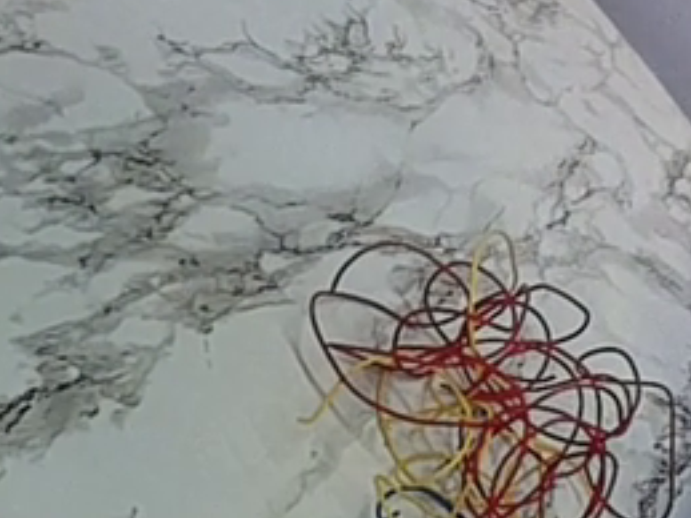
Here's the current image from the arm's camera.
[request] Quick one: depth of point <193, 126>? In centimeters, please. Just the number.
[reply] 39.8
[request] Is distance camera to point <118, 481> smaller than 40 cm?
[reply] yep
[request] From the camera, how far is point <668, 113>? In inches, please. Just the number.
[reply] 27.4
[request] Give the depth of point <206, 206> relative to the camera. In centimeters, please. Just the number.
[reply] 37.2
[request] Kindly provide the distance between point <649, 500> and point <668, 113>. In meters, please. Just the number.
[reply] 0.381
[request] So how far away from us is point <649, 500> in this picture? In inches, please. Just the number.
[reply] 16.4
